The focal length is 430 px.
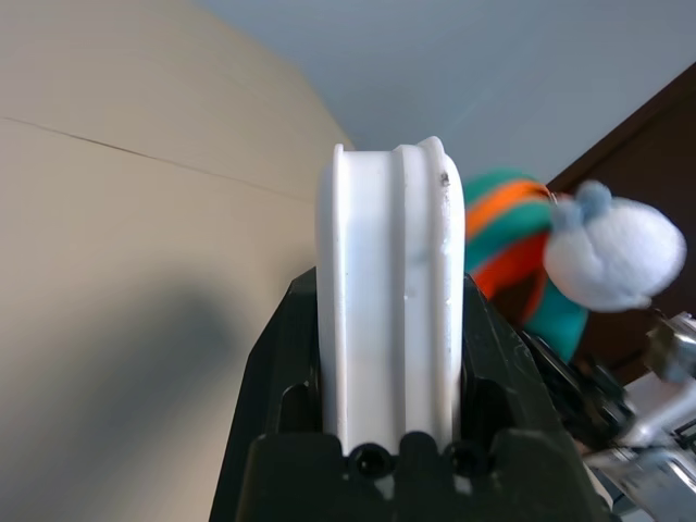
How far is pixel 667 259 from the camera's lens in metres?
0.28

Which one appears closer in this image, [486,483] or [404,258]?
[486,483]

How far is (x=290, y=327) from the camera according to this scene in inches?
3.59

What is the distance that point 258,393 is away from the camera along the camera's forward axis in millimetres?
77

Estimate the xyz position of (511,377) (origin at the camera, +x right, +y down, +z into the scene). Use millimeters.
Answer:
(29, 21, 77)

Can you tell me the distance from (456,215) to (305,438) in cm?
4.8

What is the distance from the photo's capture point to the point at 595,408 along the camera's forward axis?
1.013ft

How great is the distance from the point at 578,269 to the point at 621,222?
1.59 inches

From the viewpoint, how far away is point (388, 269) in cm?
8.3

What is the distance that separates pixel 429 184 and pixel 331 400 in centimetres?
4.6

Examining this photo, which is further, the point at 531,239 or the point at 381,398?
the point at 531,239

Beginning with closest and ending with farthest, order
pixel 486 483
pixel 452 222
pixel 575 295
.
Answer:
pixel 486 483
pixel 452 222
pixel 575 295

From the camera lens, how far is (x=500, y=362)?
8.1 cm

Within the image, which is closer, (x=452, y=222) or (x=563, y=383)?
(x=452, y=222)

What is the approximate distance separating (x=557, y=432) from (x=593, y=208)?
0.27m

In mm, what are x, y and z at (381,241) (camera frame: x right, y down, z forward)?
(6, -4, 83)

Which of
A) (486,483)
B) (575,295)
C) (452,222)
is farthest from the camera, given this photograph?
(575,295)

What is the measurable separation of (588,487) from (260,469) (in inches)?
1.80

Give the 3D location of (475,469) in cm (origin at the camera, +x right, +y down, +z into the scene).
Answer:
(1.9, 3.1, 6.4)

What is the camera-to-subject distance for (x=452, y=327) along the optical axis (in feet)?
0.27

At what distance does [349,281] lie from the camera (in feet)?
0.28

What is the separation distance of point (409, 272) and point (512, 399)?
0.094 ft

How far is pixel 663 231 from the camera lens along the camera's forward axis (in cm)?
27.9
